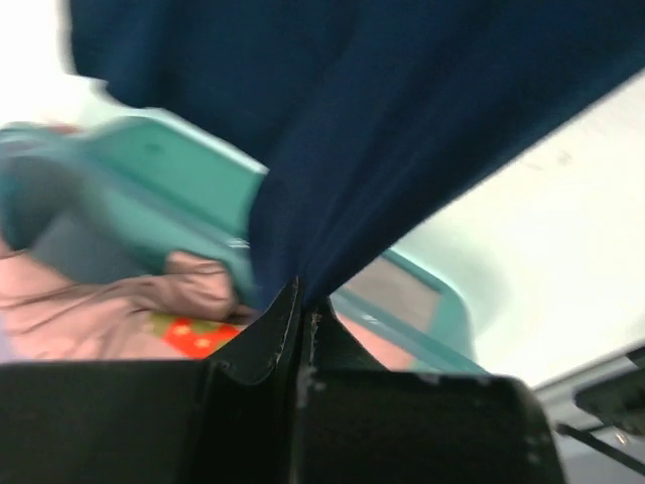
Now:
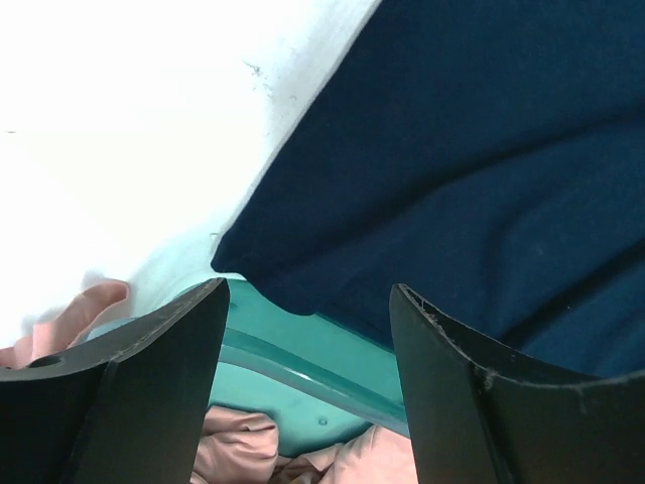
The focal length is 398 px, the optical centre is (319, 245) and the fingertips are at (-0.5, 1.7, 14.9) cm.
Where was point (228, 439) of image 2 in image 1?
[187, 279]
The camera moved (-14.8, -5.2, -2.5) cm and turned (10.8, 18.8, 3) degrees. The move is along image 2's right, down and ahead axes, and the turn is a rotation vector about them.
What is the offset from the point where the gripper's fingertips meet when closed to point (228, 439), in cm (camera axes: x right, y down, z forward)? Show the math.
Match in image 1: (187, 279)
Lens distortion: small
Corrected for the turn = (187, 279) rotated by (-10.8, -18.8, -3) degrees = (12, 385)
Disparity in x = 12 − 228 = -216 px
Pixels from centre = 12 − 319 = -307 px
Depth = (focal length × move right − pixels from centre × move ahead) / disparity = (398 × (-14.8) − (-307) × (-2.5)) / (-216) = (-5890.4 − 767.5) / (-216) = -6657.9 / (-216) = 30.8 cm
Right of the camera = (x − centre x) × depth / focal length = (228 − 319) × 30.8 / 398 = -7.0 cm
Down from the camera = (y − centre y) × depth / focal length = (439 − 245) × 30.8 / 398 = 15.0 cm
From the fingertips = (right, down, depth) − fingertips = (-7.0, 15.0, 30.8) − (-0.5, 1.7, 14.9) = (-6.5, 13.3, 15.9) cm
Would the fingertips close on that exact spot? no
